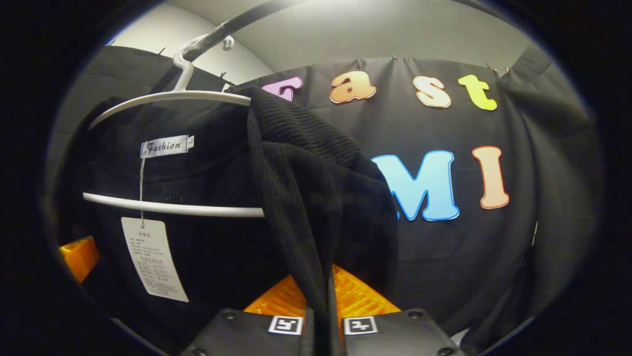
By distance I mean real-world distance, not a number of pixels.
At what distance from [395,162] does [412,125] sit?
211 mm

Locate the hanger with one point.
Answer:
[172, 95]

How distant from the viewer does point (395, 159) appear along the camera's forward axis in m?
0.68

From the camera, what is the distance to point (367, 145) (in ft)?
2.41

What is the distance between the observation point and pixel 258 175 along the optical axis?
3.74 inches

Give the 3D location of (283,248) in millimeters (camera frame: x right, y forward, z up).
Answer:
(-17, 87, -40)

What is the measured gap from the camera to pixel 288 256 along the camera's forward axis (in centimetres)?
8.7

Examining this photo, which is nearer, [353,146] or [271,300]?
[271,300]

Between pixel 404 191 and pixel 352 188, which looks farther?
pixel 404 191

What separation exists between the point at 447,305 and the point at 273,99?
3.053 feet

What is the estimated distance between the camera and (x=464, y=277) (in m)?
0.46

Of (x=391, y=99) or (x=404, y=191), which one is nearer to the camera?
(x=404, y=191)

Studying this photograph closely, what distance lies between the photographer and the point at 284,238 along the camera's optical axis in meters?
0.09

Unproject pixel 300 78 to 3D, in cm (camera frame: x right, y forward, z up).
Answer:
(-9.9, 95.8, 67.3)

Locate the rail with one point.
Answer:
(227,31)

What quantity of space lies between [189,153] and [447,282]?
0.85 meters

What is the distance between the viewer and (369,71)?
0.84m

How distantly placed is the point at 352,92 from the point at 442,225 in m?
0.79

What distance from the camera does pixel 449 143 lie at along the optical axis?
0.61 meters
